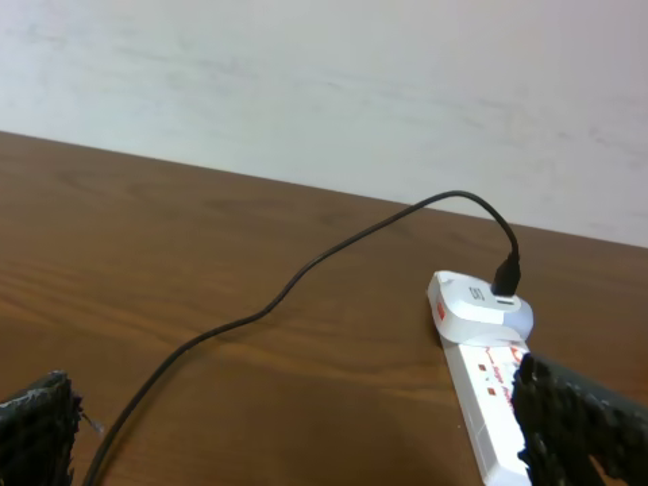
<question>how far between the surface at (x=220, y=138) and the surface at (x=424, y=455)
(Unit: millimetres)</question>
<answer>My estimate is 463 millimetres.</answer>
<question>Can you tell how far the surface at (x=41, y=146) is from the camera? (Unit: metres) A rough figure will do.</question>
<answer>Roughly 0.57 metres.</answer>
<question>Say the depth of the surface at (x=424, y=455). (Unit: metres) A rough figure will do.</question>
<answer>The camera is 0.28 metres from the surface at (x=424, y=455).</answer>
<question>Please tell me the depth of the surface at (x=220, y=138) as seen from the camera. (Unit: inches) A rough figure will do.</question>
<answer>The camera is 23 inches from the surface at (x=220, y=138).</answer>
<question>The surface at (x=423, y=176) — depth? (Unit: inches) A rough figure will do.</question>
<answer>Close to 24 inches.</answer>
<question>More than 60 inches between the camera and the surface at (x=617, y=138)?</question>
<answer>No</answer>
